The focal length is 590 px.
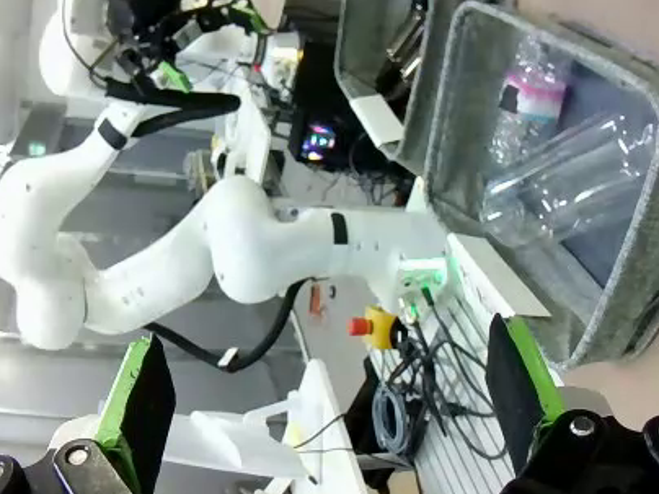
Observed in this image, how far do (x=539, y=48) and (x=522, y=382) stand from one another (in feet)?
1.654

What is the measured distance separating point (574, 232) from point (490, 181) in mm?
131

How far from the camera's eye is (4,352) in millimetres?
3391

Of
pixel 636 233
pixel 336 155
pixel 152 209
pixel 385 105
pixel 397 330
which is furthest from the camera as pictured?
pixel 152 209

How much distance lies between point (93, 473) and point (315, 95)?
6.722 feet

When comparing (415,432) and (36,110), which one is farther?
(36,110)

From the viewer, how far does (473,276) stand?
557 mm

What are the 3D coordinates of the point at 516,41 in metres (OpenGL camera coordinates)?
(0.189, 0.203, -0.554)

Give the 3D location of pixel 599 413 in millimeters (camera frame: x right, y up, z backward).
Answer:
(55, -35, -111)

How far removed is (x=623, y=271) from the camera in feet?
1.169

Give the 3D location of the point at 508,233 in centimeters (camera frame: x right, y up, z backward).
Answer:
(18.2, 1.2, -59.1)

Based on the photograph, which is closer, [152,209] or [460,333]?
[460,333]

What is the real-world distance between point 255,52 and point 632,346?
1.778m

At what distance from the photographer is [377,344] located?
113.3 cm

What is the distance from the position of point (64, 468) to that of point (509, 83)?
56.1 centimetres

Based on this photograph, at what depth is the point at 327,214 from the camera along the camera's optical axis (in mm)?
982

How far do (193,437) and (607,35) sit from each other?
1.032 meters

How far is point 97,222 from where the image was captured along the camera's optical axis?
4.661 meters

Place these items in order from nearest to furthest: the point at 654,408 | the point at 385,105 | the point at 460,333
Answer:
the point at 654,408
the point at 385,105
the point at 460,333

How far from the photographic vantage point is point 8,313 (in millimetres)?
3620

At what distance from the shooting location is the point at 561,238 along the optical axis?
533 millimetres

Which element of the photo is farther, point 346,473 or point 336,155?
point 336,155

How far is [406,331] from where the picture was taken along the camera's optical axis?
1.094m
